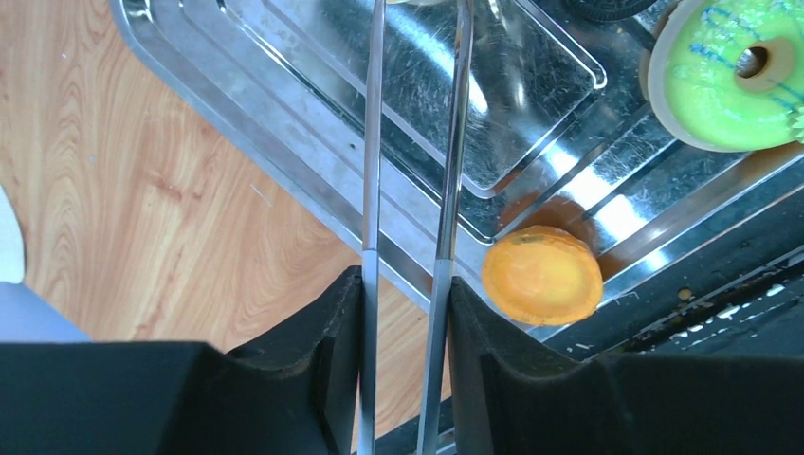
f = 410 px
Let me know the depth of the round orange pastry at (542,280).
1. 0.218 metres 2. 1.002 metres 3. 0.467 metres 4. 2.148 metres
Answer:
1
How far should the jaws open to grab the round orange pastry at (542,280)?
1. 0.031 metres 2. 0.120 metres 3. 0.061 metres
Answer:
3
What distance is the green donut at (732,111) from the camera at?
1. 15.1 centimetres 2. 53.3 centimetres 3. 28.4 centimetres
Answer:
1
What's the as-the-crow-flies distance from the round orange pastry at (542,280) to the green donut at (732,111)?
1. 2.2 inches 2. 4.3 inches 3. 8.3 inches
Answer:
2
